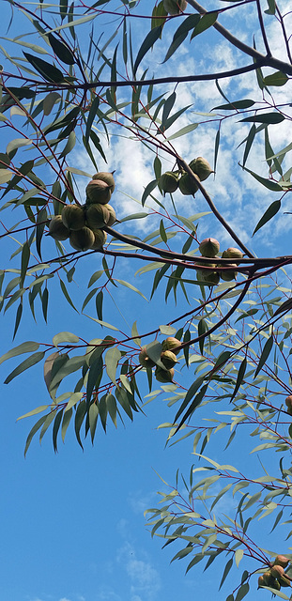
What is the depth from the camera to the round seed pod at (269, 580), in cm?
223.9
